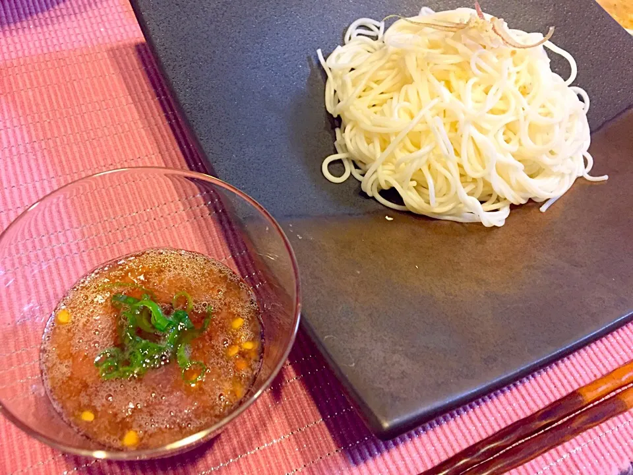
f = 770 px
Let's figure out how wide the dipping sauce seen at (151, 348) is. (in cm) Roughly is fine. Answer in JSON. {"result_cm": 8}
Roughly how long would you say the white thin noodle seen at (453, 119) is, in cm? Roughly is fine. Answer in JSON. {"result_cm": 14}
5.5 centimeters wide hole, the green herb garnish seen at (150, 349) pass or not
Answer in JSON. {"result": true}
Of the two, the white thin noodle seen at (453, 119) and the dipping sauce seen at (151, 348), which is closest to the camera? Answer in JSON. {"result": "dipping sauce"}
